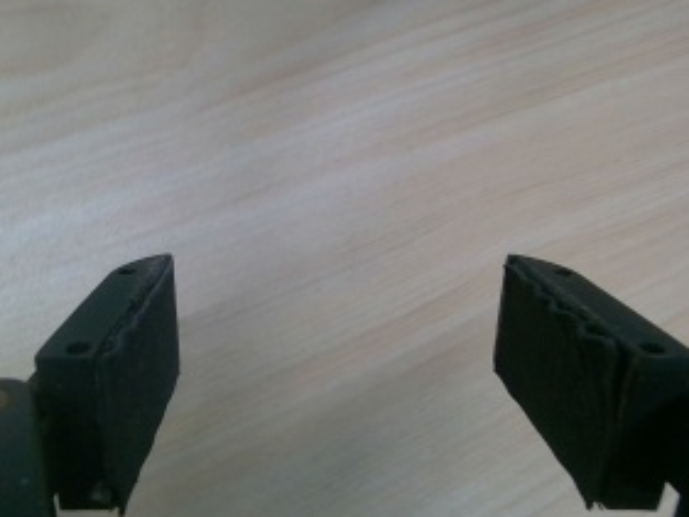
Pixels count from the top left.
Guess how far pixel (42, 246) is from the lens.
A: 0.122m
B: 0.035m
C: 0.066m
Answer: A
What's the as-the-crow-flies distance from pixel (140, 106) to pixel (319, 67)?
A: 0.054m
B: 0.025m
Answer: A
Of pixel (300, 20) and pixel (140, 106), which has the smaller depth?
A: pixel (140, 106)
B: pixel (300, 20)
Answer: A
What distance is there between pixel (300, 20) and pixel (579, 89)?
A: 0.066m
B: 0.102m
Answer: B
